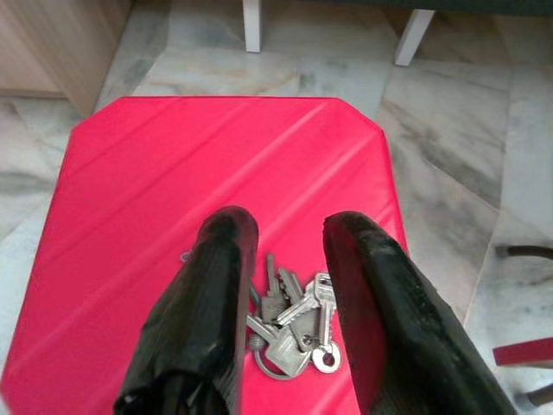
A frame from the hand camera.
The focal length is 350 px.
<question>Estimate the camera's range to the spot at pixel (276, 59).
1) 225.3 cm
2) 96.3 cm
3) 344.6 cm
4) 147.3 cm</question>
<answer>2</answer>
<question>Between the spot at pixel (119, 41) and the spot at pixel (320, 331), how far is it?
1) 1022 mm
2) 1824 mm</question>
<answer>1</answer>
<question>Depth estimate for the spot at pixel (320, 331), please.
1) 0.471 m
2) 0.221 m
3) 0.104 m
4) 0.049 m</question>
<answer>2</answer>
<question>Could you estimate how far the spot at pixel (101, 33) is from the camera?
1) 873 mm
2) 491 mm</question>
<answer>1</answer>
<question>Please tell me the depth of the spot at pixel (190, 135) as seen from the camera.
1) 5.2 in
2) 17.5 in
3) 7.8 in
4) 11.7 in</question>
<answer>4</answer>
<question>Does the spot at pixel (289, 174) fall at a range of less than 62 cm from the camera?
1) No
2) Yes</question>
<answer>2</answer>
